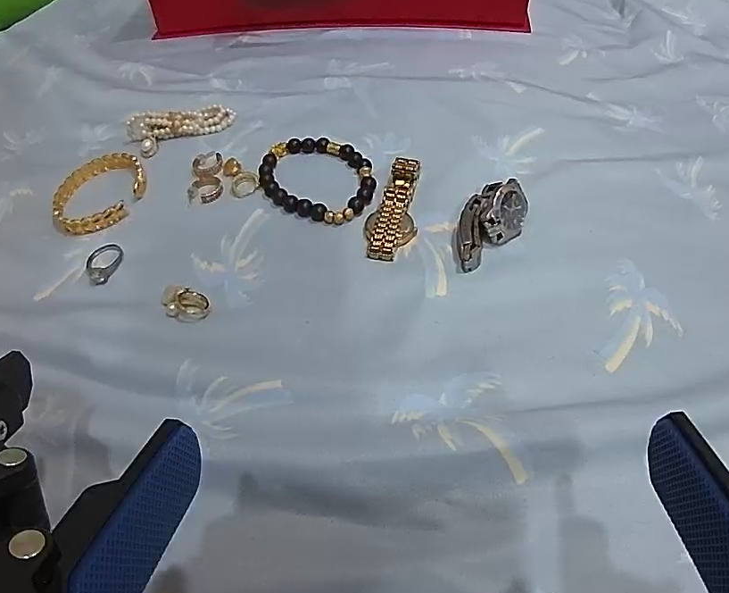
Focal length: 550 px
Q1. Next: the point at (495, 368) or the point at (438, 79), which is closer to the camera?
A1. point at (495, 368)

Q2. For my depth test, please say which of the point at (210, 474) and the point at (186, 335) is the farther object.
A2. point at (186, 335)

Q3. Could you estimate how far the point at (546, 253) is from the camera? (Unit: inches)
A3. 9.5

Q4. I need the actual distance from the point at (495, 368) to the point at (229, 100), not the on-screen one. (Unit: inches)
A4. 9.9

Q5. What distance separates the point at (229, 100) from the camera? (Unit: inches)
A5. 13.5

